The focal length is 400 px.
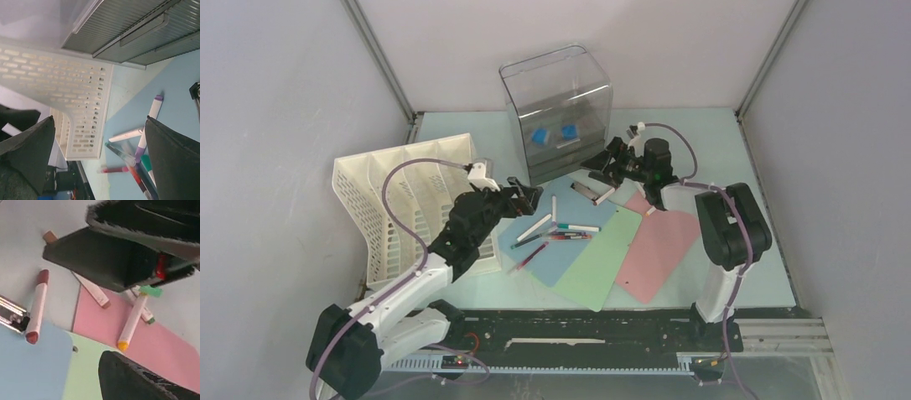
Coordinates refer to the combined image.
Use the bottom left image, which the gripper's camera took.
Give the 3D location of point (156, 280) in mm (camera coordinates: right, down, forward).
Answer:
(42, -15, 346)

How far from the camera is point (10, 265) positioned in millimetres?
456

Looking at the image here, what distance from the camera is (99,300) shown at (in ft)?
1.715

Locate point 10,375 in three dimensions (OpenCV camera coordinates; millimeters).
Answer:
(-84, 71, 373)

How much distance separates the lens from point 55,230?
0.544m

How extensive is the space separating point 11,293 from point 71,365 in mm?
101

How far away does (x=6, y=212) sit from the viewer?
19.44 inches

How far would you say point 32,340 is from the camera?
0.385 m

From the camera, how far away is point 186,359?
601 mm

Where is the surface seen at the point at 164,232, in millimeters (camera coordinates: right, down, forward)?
(39, -44, 285)

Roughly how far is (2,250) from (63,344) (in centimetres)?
13.1

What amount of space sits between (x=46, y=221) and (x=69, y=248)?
20.7 centimetres

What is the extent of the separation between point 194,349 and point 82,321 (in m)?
0.207

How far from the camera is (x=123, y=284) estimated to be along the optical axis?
36.8 centimetres

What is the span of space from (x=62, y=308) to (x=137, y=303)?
11.8 centimetres

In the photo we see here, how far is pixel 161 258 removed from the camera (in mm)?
340

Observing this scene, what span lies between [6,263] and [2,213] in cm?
7.7

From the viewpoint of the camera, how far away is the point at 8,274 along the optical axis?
0.446 meters
